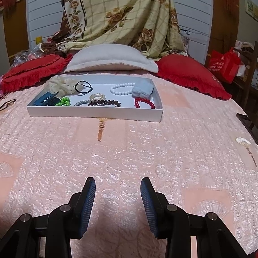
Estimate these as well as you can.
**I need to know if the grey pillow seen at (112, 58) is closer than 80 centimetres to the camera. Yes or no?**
Yes.

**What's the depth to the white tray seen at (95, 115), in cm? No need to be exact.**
30 centimetres.

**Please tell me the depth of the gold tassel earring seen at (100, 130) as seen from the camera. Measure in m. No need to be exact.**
0.28 metres.

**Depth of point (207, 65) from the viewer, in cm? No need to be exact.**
114 centimetres.

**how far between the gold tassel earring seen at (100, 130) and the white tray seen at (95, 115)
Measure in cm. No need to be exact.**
5 centimetres.

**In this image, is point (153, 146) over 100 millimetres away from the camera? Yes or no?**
Yes.

